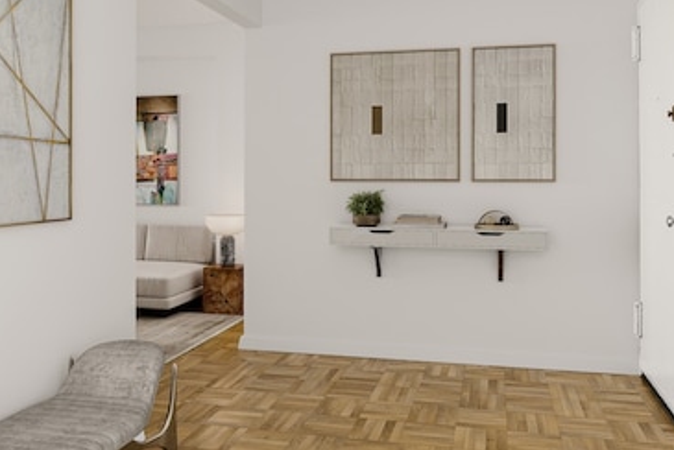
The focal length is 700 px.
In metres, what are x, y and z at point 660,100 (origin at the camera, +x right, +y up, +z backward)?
(1.73, 0.67, -3.71)

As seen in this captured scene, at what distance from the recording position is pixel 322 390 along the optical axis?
4141mm

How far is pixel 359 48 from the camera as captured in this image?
15.8 feet

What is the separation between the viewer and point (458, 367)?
4.63 m

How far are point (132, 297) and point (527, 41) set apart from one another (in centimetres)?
296

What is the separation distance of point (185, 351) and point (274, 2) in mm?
2553

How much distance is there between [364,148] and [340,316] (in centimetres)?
118

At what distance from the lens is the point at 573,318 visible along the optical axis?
4588mm

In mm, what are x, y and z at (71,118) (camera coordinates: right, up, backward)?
(-1071, 429, -2805)

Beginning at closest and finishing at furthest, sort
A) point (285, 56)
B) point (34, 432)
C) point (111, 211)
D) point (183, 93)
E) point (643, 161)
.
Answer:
1. point (34, 432)
2. point (111, 211)
3. point (643, 161)
4. point (285, 56)
5. point (183, 93)

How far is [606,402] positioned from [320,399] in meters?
1.56

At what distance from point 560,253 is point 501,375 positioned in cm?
87

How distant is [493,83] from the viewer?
4581mm

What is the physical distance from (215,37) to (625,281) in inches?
171

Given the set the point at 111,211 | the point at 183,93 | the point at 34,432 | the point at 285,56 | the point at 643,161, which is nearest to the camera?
the point at 34,432

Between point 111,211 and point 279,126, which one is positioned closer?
point 111,211

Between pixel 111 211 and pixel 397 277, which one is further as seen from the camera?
pixel 397 277

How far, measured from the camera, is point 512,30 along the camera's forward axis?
15.0 ft

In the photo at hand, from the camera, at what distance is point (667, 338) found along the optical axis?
3698mm

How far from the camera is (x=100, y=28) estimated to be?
3.01 metres

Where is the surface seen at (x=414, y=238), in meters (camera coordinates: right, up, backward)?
(0.49, -0.08, -4.50)

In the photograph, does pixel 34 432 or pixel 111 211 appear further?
pixel 111 211

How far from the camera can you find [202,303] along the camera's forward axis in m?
6.48
